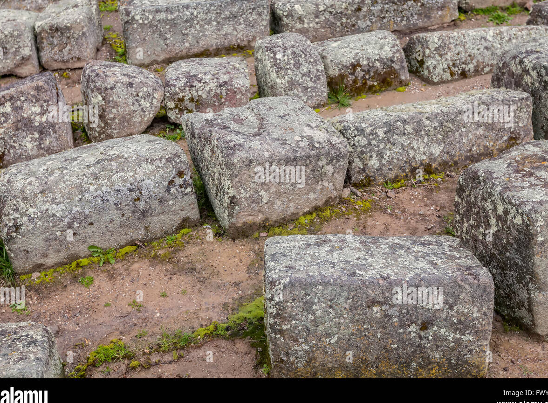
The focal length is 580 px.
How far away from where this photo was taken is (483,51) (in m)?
7.41

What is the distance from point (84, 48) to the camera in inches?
318

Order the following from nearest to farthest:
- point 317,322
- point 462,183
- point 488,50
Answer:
point 317,322 < point 462,183 < point 488,50

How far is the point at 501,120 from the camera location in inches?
226

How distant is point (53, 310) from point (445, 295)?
3.04 meters

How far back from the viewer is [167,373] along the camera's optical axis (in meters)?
4.05

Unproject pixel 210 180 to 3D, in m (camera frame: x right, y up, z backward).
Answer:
(-0.57, 0.19, -5.18)

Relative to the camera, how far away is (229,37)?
823 cm

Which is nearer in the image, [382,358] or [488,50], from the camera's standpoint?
[382,358]

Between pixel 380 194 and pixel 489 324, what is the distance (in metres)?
2.25

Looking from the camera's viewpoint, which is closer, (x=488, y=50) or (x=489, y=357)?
(x=489, y=357)

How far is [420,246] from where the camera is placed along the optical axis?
156 inches

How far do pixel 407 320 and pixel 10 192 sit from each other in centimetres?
333

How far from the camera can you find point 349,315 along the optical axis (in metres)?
3.53

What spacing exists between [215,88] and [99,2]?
4.42m

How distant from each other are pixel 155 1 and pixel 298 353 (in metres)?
6.10

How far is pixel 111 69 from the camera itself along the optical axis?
21.4 feet

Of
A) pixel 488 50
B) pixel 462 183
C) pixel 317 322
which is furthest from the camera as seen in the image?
pixel 488 50

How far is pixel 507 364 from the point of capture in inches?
153

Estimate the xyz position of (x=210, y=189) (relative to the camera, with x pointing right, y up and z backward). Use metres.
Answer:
(-0.57, 0.11, -5.23)

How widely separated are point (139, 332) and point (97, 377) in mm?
454

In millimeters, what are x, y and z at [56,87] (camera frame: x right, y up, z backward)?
(-2337, 1223, -6218)

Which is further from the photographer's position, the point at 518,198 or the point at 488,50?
the point at 488,50
